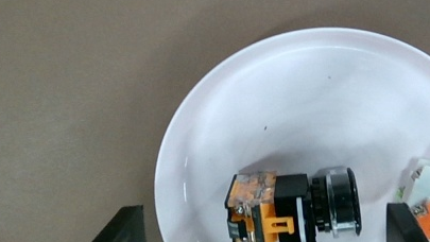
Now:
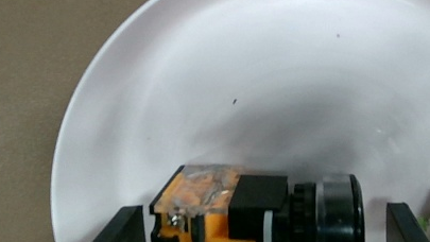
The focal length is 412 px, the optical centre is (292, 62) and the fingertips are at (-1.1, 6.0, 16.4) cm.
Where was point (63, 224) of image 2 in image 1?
[163, 222]
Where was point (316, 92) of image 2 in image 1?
[319, 116]
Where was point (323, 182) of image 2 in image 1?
[330, 174]
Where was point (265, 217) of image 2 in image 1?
[297, 201]
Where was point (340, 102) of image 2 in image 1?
[335, 120]
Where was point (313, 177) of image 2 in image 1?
[323, 172]
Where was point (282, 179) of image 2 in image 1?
[304, 176]
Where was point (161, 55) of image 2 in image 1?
[214, 105]
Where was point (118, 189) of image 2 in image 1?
[194, 195]
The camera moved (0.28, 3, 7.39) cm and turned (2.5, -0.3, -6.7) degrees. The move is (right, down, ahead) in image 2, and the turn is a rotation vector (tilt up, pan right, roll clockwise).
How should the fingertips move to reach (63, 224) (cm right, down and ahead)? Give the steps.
In image 1: (163, 222)
Lens distortion: small
With the camera's turn undone = (163, 222) rotated by (-2.5, 0.3, 6.7) degrees = (144, 226)
Parallax in x = 144 - 63 = 81 px
Pixels from centre = 144 - 292 = -148 px
Depth = (focal length * move right - pixels from centre * move ahead) / parallax = (412 * 0.28 - (-148) * 7.39) / 81 = (115.36 - (-1093.72)) / 81 = 1209.08 / 81 = 14.9 cm
Right of the camera = (x - centre x) * depth / focal length = (63 - 292) * 14.9 / 412 = -8.3 cm
Down from the camera = (y - centre y) * depth / focal length = (224 - 62) * 14.9 / 412 = 5.9 cm
From the fingertips = (right, down, depth) - fingertips = (-8.3, 5.9, 14.9) - (-1.1, 6.0, 16.4) = (-7.2, -0.1, -1.5) cm
Would the fingertips close on that exact spot? no
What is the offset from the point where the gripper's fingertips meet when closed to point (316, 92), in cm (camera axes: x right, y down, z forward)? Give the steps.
In image 1: (319, 116)
Lens distortion: small
With the camera's turn undone = (319, 116) rotated by (-2.5, 0.3, 6.7) degrees = (314, 137)
Parallax in y = 137 - 92 = 45 px
Pixels from centre = 137 - 62 = 75 px
Depth = (focal length * move down - pixels from centre * move ahead) / parallax = (412 * 3 - 75 * 7.39) / 45 = (1236 - 554.25) / 45 = 681.75 / 45 = 15.2 cm
Right of the camera = (x - centre x) * depth / focal length = (316 - 292) * 15.2 / 412 = 0.9 cm
Down from the camera = (y - centre y) * depth / focal length = (92 - 62) * 15.2 / 412 = 1.1 cm
From the fingertips = (right, down, depth) - fingertips = (0.9, 1.1, 15.2) - (-1.1, 6.0, 16.4) = (2.0, -4.9, -1.2) cm
Would the fingertips close on that exact spot? no
